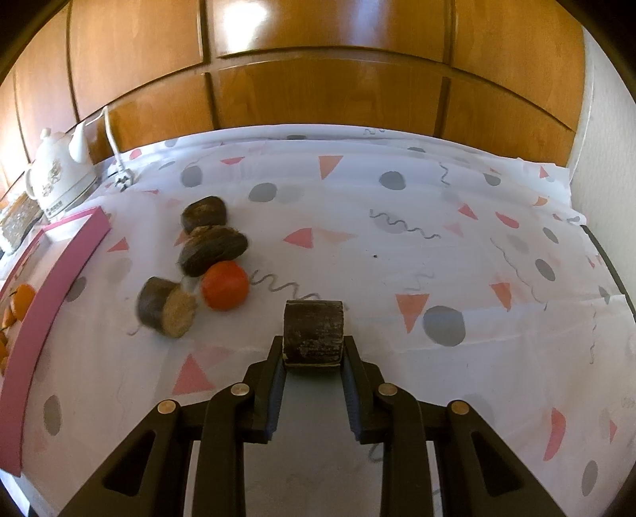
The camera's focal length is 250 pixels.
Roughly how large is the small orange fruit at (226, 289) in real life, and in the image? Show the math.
Actual span ≈ 2.9 cm
Edges: (216, 263), (233, 308)
Apparent span = √((233 − 216)² + (308 − 263)²) = 48 px
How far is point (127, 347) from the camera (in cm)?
12.0
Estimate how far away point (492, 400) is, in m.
0.10
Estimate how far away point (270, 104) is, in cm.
32.2
